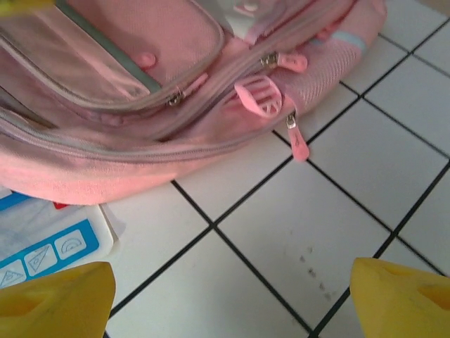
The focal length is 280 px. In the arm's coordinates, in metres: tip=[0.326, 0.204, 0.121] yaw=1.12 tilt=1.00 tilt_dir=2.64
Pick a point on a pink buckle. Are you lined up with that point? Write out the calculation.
Pink buckle: pixel (260, 95)
Spot straight below the gripper: (219, 305)
Error right in the picture ≈ 0.032 m
Error up in the picture ≈ 0.145 m
Picture right, in the arm's axes = (cos(yaw), sin(yaw)) = (cos(1.12), sin(1.12)) = (0.436, 0.900)
Picture up, in the arm's axes = (-sin(yaw), cos(yaw)) = (-0.900, 0.436)
Move = error right × picture right + error up × picture up = 0.032 × (0.436, 0.900) + 0.145 × (-0.900, 0.436) = (-0.117, 0.092) m
Goal = tip + move = (0.326, 0.204) + (-0.117, 0.092) = (0.209, 0.296) m
Length of the move = √((-0.117)² + 0.092²) = 0.149 m
Lined up (within 0.02 m)? 0.149 ≥ 0.02, so no
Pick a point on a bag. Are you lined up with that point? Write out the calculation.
Bag: pixel (129, 94)
Spot straight below the gripper: (219, 305)
Error right in the picture ≈ -0.067 m
Error up in the picture ≈ 0.133 m
Picture right, in the arm's axes = (cos(yaw), sin(yaw)) = (cos(1.12), sin(1.12)) = (0.436, 0.900)
Picture up, in the arm's axes = (-sin(yaw), cos(yaw)) = (-0.900, 0.436)
Move = error right × picture right + error up × picture up = -0.067 × (0.436, 0.900) + 0.133 × (-0.900, 0.436) = (-0.149, -0.002) m
Goal = tip + move = (0.326, 0.204) + (-0.149, -0.002) = (0.177, 0.202) m
Length of the move = √((-0.149)² + (-0.002)²) = 0.149 m
Lined up (within 0.02 m)? 0.149 ≥ 0.02, so no
